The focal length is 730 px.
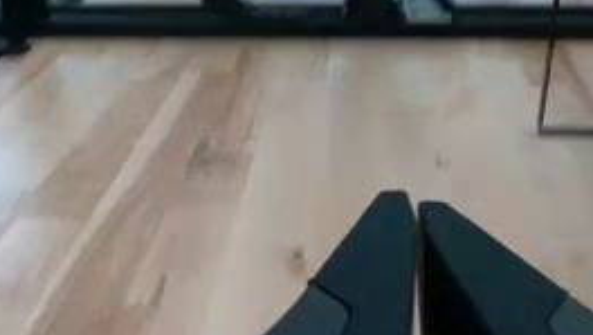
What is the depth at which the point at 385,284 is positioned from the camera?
7.7cm

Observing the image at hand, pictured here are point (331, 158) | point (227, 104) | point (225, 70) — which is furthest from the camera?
point (225, 70)

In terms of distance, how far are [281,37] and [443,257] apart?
0.683 m

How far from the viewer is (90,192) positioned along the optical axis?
48.0cm

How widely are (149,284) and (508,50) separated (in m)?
0.458

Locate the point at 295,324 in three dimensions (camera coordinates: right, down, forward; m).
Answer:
(0.000, 0.014, 0.068)

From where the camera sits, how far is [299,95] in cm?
61.6

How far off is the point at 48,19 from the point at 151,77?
190 millimetres

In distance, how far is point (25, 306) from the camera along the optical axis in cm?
38.1

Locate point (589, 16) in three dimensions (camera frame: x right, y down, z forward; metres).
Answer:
(0.314, -0.160, 0.745)

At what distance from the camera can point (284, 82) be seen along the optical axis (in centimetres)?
64.3

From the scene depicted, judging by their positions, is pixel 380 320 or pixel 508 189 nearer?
pixel 380 320

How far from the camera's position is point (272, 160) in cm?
51.0

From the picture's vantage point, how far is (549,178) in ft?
1.557

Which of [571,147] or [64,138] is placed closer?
[571,147]

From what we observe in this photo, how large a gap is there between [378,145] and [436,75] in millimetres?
148

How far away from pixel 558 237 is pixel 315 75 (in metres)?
0.298

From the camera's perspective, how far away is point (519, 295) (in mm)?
73

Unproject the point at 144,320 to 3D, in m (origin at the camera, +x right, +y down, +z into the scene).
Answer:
(-0.073, 0.074, 0.366)

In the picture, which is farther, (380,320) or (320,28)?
(320,28)

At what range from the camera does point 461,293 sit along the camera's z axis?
78 mm

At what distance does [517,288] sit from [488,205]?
386 mm

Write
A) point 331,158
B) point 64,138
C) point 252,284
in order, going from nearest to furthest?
point 252,284 → point 331,158 → point 64,138
